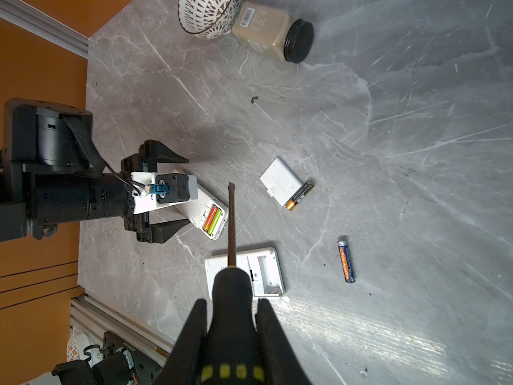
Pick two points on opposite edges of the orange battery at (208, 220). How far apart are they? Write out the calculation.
Actual size ≈ 4.3 cm
Opposite edges: (204, 230), (216, 206)
Size in pixels = sqrt((216 - 204)^2 + (230 - 206)^2) = 27 px
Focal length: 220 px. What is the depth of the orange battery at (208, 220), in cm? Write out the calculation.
Depth = focal length * actual size / size in pixels = 220 * 4.3 / 27 = 35.0 cm
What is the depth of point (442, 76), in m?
0.209
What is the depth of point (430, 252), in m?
0.208
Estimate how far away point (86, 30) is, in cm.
63.8
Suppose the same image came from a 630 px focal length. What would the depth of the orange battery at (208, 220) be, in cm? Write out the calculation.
Depth = focal length * actual size / size in pixels = 630 * 4.3 / 27 = 100.3 cm
